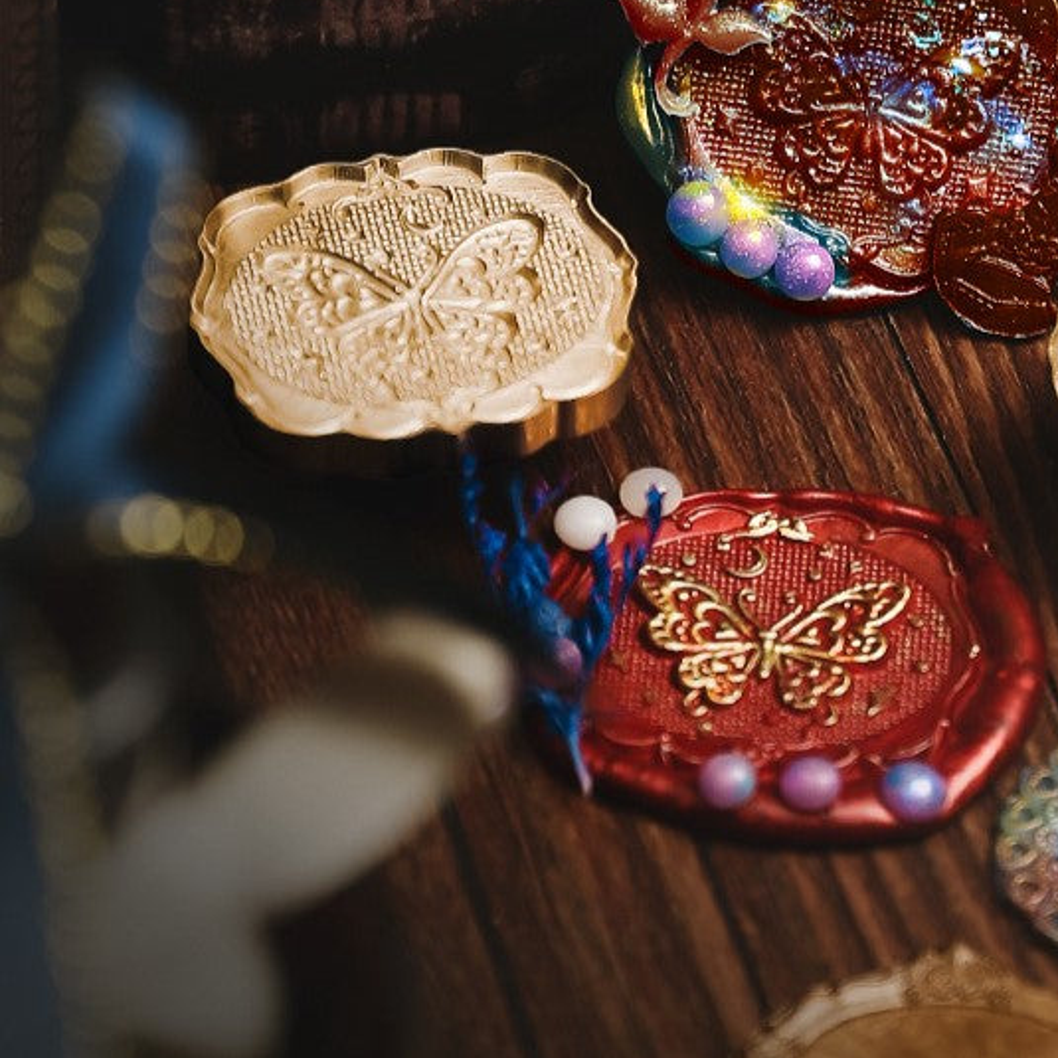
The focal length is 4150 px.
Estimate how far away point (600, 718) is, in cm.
26.7
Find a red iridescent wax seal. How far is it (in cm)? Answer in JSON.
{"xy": [886, 91], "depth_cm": 29.5}
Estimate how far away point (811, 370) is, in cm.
29.1
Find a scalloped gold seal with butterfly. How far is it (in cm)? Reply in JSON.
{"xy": [418, 297], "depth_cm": 28.1}
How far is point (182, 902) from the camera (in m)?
0.23
